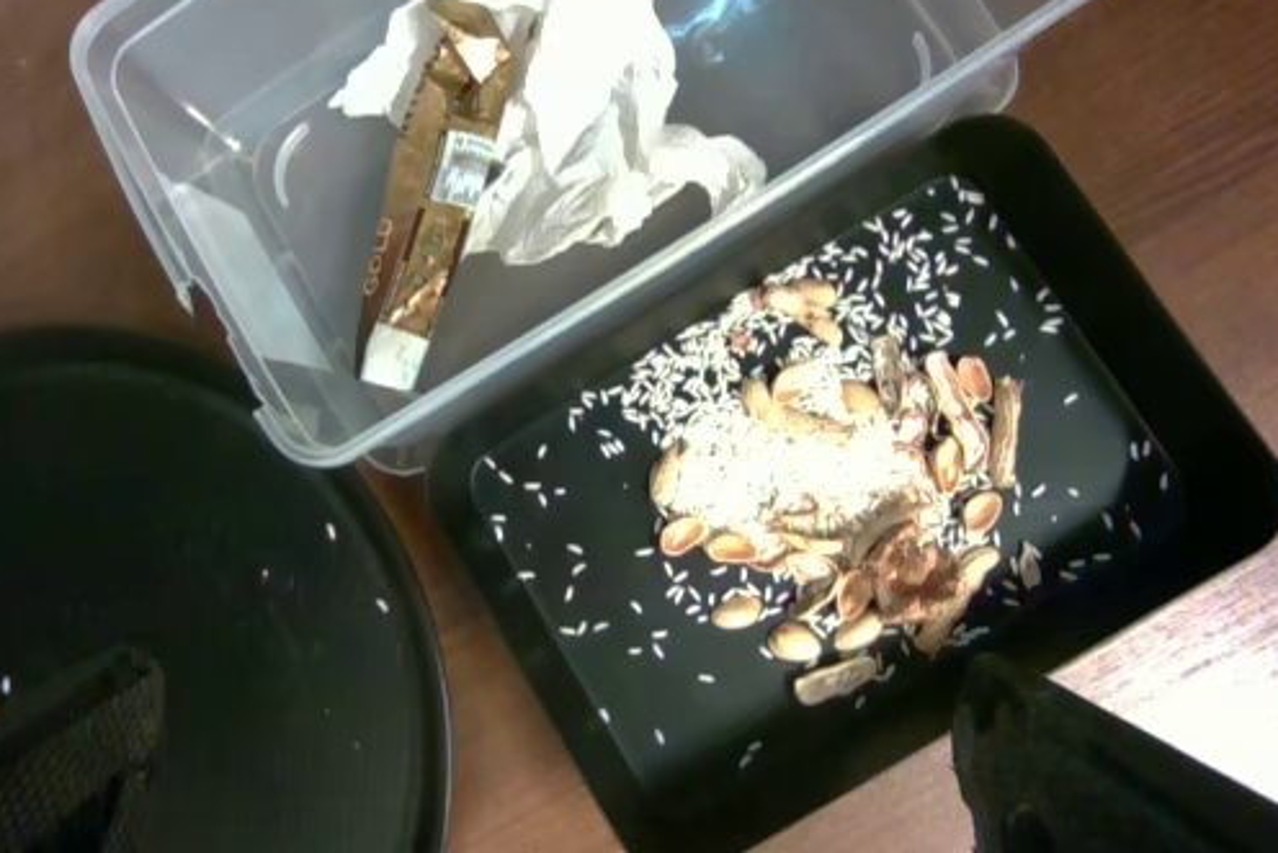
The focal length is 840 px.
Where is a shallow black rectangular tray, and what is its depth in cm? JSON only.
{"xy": [712, 761], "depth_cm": 33.7}
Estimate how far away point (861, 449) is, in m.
0.338
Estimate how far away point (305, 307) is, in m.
0.361
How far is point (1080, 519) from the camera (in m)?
0.329
